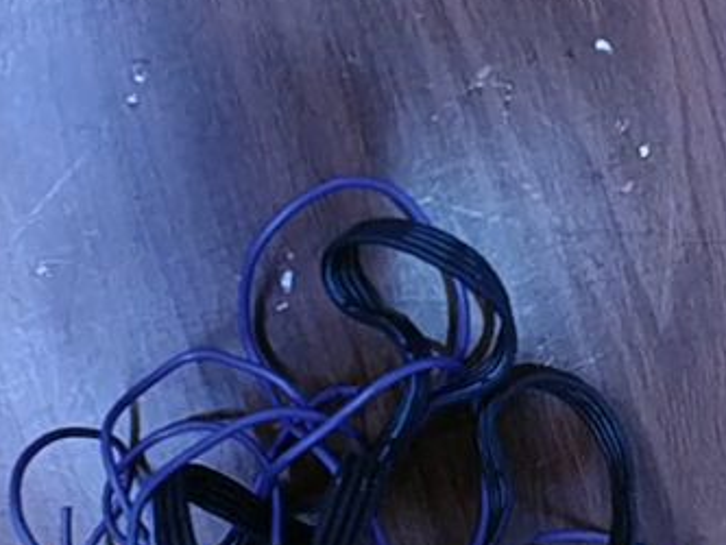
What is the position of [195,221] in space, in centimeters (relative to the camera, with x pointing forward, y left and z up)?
(13.7, 3.2, 0.9)

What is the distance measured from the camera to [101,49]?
0.443 ft

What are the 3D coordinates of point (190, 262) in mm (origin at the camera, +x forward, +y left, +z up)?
(138, 33, 2)

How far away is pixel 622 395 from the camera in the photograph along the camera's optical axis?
0.138 metres

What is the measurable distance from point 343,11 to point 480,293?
58mm

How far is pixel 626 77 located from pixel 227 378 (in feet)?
0.315

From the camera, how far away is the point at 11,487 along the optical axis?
0.469 ft

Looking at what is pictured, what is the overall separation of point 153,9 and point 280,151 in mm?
38

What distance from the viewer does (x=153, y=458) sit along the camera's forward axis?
0.465 ft

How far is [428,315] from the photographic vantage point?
0.138 meters

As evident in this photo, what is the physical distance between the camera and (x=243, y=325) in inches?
5.37

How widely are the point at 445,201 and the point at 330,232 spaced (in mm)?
22

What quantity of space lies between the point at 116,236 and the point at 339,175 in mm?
45

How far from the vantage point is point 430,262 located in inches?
5.16

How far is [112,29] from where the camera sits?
0.442ft

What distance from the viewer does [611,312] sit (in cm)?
13.7

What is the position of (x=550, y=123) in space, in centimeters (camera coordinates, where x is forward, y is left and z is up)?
(13.4, -3.5, 2.8)

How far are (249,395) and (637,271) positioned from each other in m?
0.078
